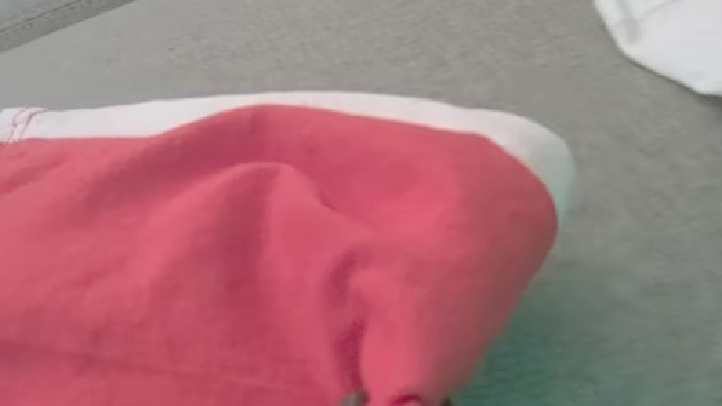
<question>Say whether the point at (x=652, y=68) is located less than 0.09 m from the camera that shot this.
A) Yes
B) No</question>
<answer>B</answer>
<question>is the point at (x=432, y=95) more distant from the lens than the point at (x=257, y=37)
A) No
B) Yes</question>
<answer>A</answer>
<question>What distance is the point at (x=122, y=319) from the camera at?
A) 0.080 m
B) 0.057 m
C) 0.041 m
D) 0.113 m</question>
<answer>D</answer>
